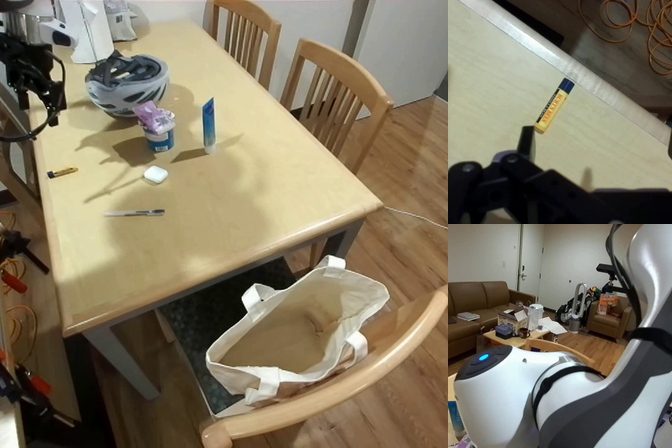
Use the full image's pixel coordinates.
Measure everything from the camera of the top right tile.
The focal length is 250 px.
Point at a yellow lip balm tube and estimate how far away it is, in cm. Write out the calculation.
Pixel: (552, 109)
Edge pixels: (537, 131), (570, 80)
Apparent size = √((570 - 537)² + (131 - 80)²) = 61 px
Actual size ≈ 7.4 cm
Distance = focal length × actual size / apparent size = 250 × 7.4 / 61 = 30.3 cm
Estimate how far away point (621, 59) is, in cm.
116.9
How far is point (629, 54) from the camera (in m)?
1.17
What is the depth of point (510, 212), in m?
0.11
